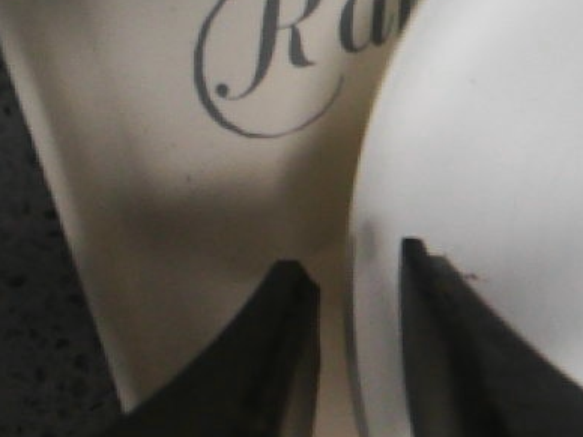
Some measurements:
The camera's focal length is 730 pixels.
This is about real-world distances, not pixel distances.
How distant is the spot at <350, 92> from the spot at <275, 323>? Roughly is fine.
~6 centimetres
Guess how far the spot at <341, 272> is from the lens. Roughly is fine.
~14 centimetres
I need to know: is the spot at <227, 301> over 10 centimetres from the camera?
Yes
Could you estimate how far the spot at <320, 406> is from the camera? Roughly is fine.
~15 centimetres
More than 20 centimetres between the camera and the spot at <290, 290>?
No
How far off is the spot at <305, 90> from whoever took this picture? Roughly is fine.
~14 centimetres
